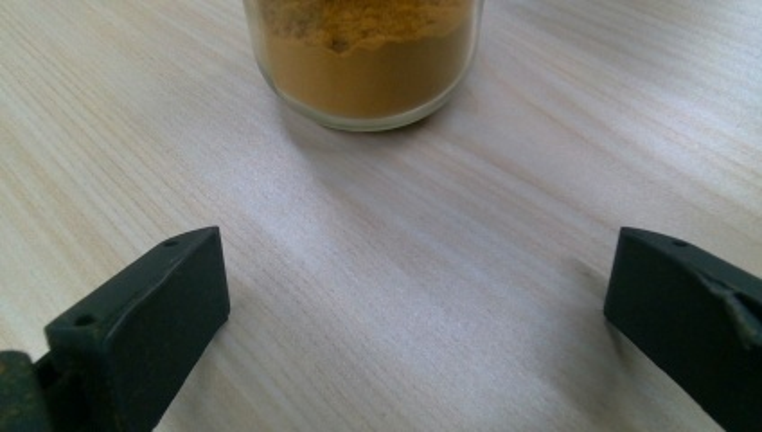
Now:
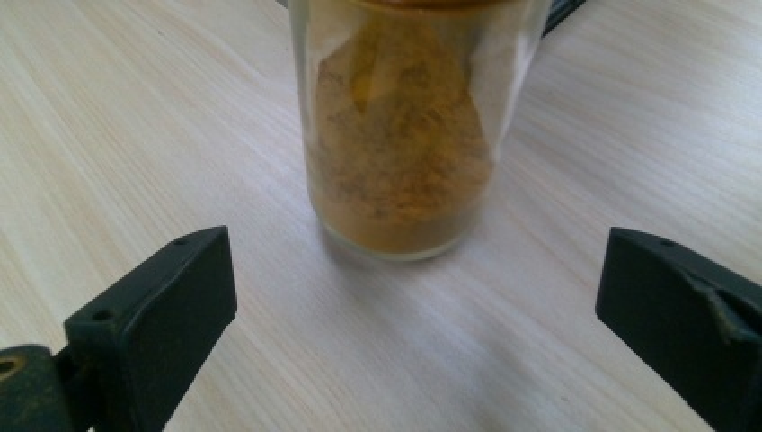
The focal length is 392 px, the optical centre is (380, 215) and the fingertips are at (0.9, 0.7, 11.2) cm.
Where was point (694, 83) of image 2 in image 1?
out of view
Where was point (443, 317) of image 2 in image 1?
[430, 195]
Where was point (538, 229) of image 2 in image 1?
[537, 97]
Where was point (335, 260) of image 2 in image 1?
[296, 144]
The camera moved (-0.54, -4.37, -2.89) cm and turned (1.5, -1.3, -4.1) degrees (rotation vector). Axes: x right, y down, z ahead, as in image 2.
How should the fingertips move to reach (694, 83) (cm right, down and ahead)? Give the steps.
Match in image 1: out of view, so can't triangulate
Estimated depth: about 22.1 cm
Right of the camera: about 17.9 cm
Down from the camera: about -7.5 cm
Offset = (right, down, depth) - fingertips = (17.9, -7.5, 22.1) - (0.9, 0.7, 11.2) = (17.0, -8.2, 10.9) cm
Between the fingers? no
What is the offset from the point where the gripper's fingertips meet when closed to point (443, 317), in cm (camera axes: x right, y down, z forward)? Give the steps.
Match in image 1: (430, 195)
Lens distortion: small
Corrected for the turn = (430, 195) rotated by (-1.5, 1.3, 4.1) degrees = (440, 209)
Parallax in y = 209 - 317 = -108 px
Pixels from centre = 209 - 215 = -6 px
Depth = (focal length * move down - pixels from centre * move ahead) / parallax = (392 * (-4.37) - (-6) * (-2.89)) / (-108) = (-1713.04 - 17.34) / (-108) = -1730.38 / (-108) = 16.0 cm
Right of the camera = (x - centre x) * depth / focal length = (443 - 380) * 16.0 / 392 = 2.6 cm
Down from the camera = (y - centre y) * depth / focal length = (317 - 215) * 16.0 / 392 = 4.2 cm
Offset = (right, down, depth) - fingertips = (2.6, 4.2, 16.0) - (0.9, 0.7, 11.2) = (1.7, 3.5, 4.8) cm
Between the fingers? no
